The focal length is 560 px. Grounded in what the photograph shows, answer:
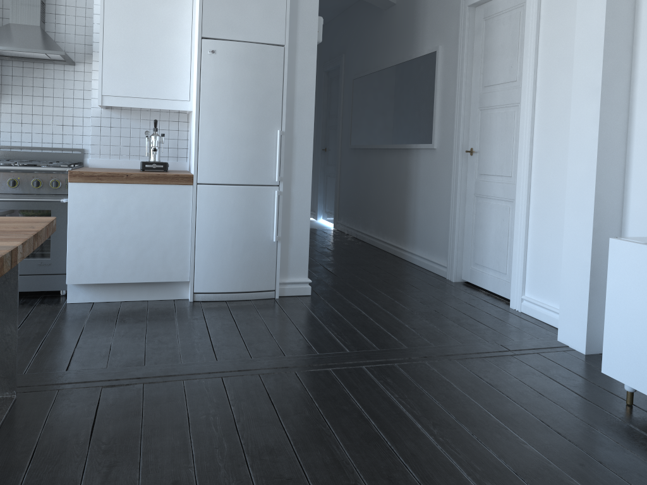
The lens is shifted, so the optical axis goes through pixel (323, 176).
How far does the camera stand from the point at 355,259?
562 centimetres

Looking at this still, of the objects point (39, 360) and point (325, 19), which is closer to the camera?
point (39, 360)

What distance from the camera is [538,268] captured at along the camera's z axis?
3778mm

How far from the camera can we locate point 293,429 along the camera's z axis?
2.12m

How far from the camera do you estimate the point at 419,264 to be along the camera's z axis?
540cm

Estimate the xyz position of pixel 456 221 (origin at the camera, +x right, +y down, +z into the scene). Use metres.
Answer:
(1.14, 0.39, 4.76)

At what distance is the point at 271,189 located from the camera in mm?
3951

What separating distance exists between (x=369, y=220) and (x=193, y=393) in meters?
4.50

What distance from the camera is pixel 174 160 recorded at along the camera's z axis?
4431 millimetres

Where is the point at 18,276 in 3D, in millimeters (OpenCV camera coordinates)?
(-1237, 405, 2253)

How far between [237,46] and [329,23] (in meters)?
5.01

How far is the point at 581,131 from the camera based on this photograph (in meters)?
3.16

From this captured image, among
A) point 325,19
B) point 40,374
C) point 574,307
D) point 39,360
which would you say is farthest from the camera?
point 325,19

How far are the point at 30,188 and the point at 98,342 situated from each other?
1300 mm

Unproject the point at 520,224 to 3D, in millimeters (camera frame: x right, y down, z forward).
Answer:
(1394, 342, 3942)

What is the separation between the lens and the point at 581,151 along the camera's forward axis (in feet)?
10.3

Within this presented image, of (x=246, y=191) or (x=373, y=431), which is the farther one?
(x=246, y=191)

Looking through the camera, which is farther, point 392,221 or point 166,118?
point 392,221

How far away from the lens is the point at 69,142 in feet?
14.2

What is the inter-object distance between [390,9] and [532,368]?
14.9 feet

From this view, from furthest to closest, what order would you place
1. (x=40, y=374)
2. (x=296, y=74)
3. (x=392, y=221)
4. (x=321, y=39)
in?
1. (x=392, y=221)
2. (x=321, y=39)
3. (x=296, y=74)
4. (x=40, y=374)

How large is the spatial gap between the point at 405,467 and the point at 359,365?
0.88 m

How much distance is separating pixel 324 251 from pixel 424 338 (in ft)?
9.25
